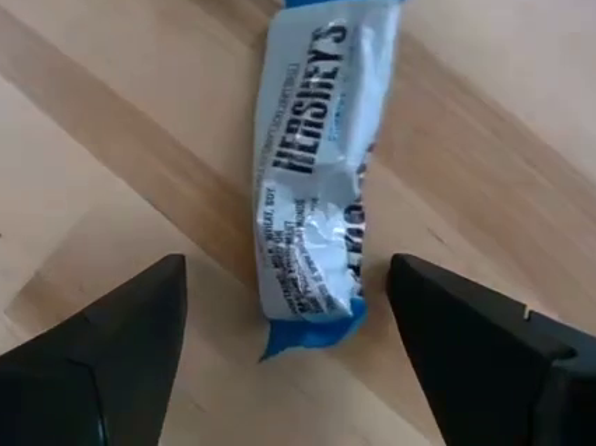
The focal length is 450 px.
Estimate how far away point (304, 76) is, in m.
0.090
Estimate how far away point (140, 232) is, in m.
0.106
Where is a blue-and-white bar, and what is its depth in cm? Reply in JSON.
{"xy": [314, 168], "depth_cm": 8.8}
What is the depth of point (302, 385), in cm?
10.9
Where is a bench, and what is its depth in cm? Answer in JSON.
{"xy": [9, 126], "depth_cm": 10.5}
